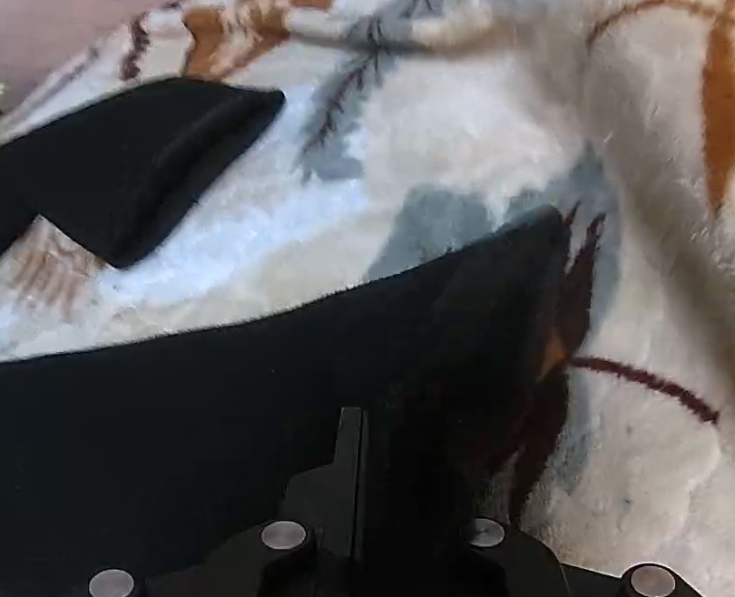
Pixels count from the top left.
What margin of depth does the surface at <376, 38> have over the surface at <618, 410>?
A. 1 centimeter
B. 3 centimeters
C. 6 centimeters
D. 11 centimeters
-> D
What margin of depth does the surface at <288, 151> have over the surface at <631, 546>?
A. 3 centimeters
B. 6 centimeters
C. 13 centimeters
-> C
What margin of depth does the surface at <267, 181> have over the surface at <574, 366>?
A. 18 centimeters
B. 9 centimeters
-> B
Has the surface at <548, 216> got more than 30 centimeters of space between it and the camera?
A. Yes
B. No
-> B
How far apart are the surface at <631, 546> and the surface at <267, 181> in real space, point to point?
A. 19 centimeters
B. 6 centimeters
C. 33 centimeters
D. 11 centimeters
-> A
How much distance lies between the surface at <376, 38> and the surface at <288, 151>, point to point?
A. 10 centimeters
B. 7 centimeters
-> B
